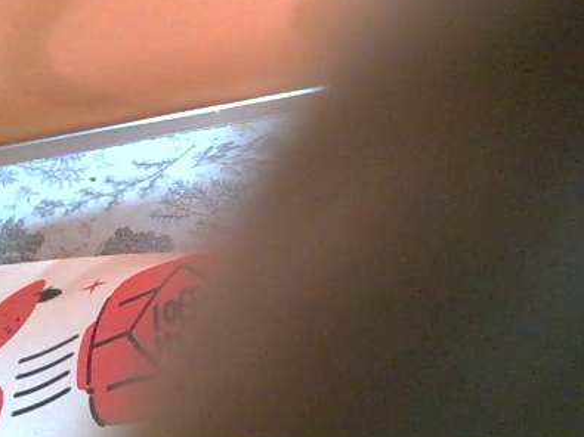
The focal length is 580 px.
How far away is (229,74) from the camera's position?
18.41 inches

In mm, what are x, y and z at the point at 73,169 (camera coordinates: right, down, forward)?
(-166, -38, 430)

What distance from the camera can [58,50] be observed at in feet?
1.388

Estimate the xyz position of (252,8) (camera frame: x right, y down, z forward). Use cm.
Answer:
(-3.0, -15.5, 42.8)

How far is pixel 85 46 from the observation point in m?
0.424

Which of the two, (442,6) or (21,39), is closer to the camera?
(21,39)

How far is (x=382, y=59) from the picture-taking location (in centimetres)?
46.6

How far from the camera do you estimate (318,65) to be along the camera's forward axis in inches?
18.74

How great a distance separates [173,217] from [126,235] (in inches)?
1.36

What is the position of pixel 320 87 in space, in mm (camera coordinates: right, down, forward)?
(23, -107, 481)

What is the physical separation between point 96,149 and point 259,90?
140 mm

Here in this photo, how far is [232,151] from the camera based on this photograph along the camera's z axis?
0.430 m

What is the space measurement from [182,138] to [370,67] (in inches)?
6.23

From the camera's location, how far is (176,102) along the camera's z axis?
1.567 ft

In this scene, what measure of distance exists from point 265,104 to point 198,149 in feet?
0.230

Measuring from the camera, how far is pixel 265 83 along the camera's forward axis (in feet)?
1.568

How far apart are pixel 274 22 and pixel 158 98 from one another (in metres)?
0.112

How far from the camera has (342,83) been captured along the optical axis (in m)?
0.469

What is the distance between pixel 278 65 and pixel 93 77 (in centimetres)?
14.6
